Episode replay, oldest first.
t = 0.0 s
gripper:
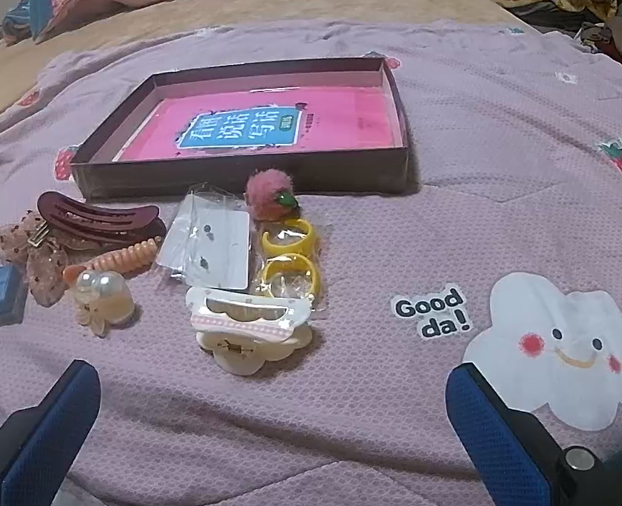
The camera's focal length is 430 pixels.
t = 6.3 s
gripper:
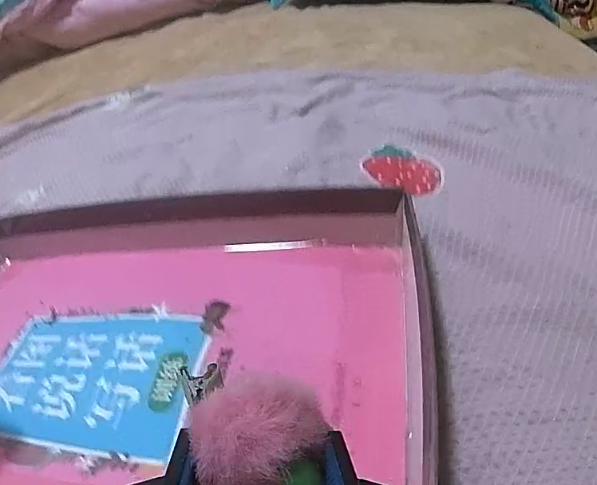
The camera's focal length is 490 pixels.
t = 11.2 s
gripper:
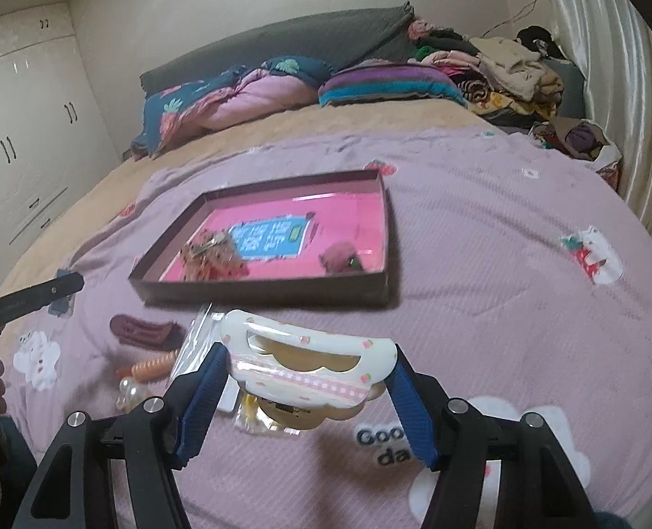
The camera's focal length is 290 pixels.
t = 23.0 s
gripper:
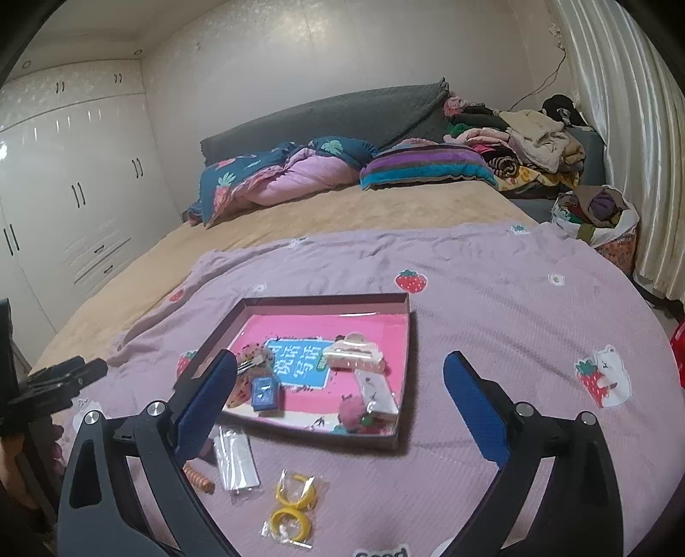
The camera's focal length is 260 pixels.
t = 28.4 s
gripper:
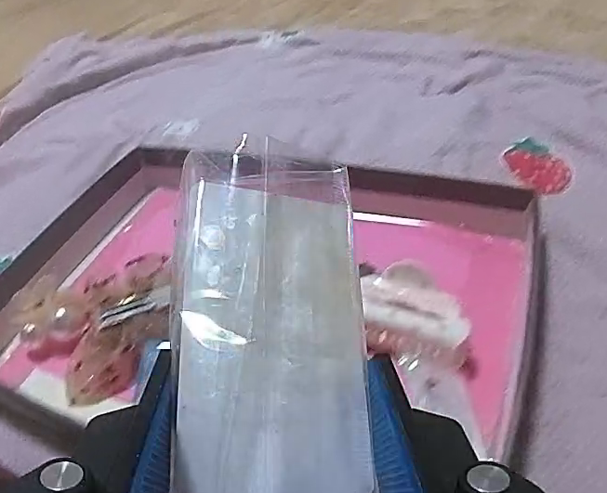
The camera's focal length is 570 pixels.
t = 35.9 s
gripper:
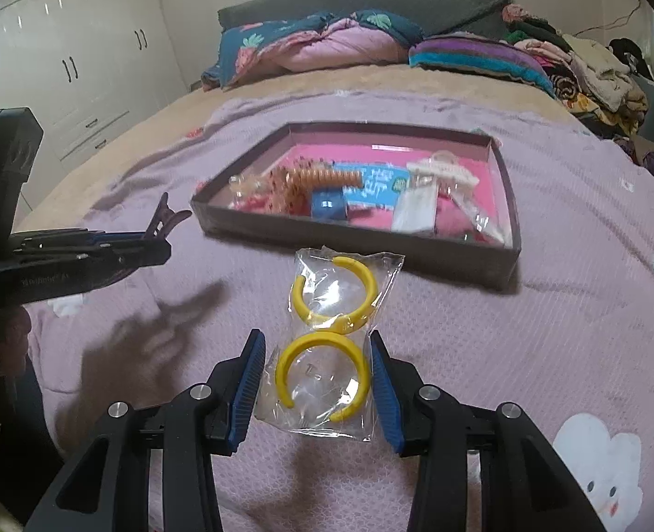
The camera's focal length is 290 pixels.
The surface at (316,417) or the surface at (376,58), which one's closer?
the surface at (316,417)
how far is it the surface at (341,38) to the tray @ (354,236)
49.9 inches
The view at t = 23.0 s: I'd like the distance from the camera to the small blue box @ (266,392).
11.2 inches
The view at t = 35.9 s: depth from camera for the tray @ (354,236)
8.2 inches
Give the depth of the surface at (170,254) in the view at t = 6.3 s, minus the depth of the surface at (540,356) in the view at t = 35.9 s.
6.0 inches
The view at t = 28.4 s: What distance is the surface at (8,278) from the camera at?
13.1 inches
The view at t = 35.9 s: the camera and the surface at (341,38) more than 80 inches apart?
no
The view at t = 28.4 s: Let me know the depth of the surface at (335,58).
23.3 inches
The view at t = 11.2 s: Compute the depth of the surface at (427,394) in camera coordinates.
3.0 inches
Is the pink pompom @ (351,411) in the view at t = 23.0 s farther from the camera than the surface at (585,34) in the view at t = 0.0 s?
no
